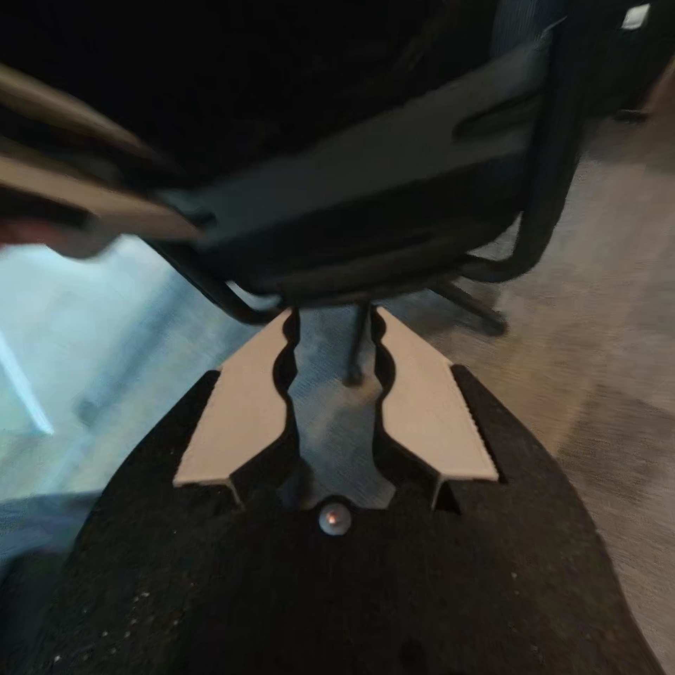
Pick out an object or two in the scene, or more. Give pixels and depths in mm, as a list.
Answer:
- black office chair [365,190]: 311 mm

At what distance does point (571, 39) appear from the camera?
19.4cm

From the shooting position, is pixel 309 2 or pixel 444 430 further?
pixel 309 2

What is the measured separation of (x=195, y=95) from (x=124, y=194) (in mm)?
142

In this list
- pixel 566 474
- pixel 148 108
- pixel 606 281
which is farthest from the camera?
pixel 606 281

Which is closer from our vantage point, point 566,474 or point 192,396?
point 192,396

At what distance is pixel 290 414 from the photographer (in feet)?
0.253

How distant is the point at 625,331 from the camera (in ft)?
2.105

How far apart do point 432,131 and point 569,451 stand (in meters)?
0.694

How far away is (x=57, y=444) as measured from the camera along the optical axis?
1133mm

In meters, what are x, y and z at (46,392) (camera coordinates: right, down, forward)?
(-1.295, 0.245, 1.261)

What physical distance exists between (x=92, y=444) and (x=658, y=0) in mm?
1881

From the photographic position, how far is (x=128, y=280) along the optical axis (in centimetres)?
132.6

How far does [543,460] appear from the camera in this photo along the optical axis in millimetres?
66

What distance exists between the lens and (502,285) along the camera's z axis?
0.763 metres

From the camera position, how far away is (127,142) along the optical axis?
0.538 ft

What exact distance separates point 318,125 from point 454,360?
640 millimetres

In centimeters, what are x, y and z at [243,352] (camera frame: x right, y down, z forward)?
(-3.4, 0.5, 10.1)
